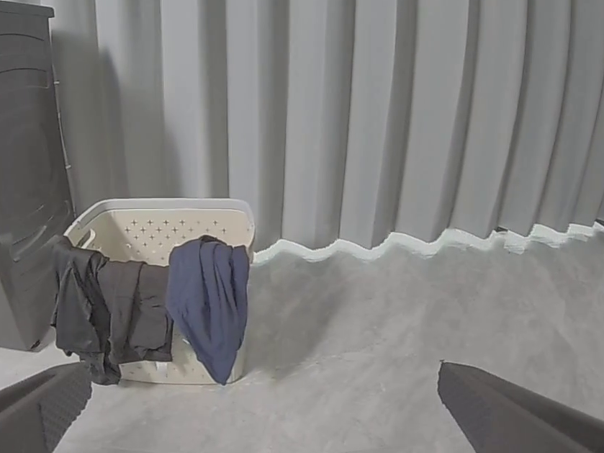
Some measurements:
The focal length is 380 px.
approx. length of the blue garment = 0.22 m
depth to the cream perforated laundry basket = 0.90 m
the blue garment seen at (205,300) / the cream perforated laundry basket seen at (119,227) distance = 0.39 m
the blue garment width estimate = 0.14 m
depth at the blue garment = 0.61 m
